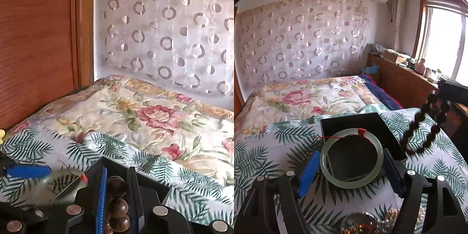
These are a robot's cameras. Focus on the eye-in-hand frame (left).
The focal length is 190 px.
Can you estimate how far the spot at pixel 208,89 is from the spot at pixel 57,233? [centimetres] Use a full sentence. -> The distance separating the spot at pixel 57,233 and the spot at pixel 208,89 is roughly 206.7 centimetres.
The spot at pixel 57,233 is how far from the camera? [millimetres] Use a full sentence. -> From the viewpoint of this photo, the spot at pixel 57,233 is 63 millimetres away.
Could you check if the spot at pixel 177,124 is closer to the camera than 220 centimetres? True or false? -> true
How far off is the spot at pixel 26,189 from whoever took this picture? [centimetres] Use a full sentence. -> The spot at pixel 26,189 sits 31.6 centimetres from the camera.
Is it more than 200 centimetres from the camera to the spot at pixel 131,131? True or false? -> false
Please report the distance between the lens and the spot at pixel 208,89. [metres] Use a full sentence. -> The spot at pixel 208,89 appears at a camera distance of 1.849 metres.
